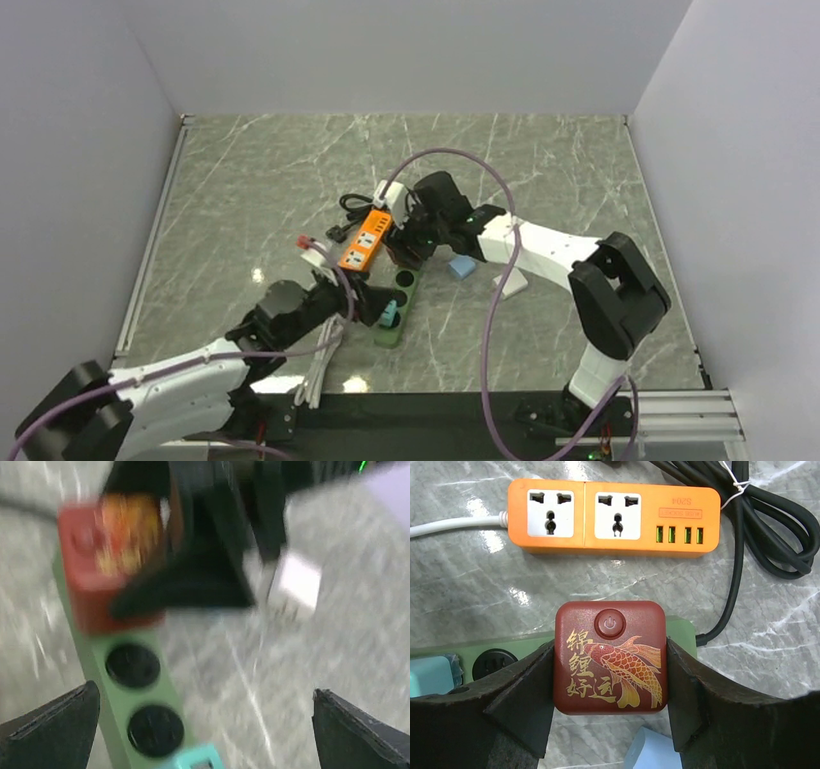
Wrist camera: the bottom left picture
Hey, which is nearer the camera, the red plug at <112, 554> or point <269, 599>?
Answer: The red plug at <112, 554>.
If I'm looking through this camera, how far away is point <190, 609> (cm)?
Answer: 21.7cm.
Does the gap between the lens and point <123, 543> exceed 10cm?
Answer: Yes.
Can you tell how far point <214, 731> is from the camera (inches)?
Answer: 11.7in.
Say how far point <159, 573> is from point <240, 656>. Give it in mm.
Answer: 181mm.
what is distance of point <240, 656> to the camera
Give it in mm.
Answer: 349mm.
